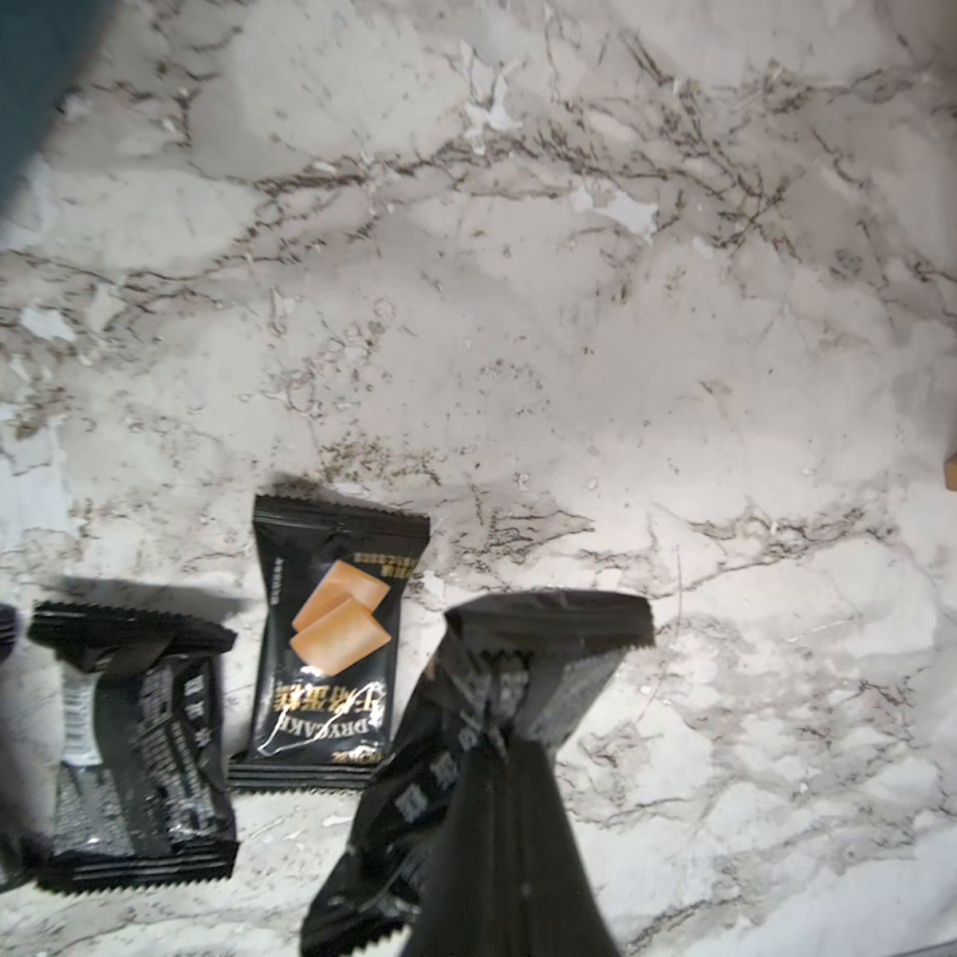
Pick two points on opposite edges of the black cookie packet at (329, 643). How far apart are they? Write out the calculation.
Physical size ≈ 8.4 cm
Edge pixels: (315, 788), (343, 505)
Size in the image = sqrt((343 - 315)^2 + (788 - 505)^2) = 284 px
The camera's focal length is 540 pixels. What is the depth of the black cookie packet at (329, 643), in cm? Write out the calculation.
Depth = focal length * physical size / size in the image = 540 * 8.4 / 284 = 16.0 cm
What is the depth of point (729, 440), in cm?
20.5
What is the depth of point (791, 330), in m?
0.21
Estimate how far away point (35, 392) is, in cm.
15.0
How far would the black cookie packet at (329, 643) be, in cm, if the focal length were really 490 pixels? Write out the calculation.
Depth = focal length * physical size / size in the image = 490 * 8.4 / 284 = 14.5 cm
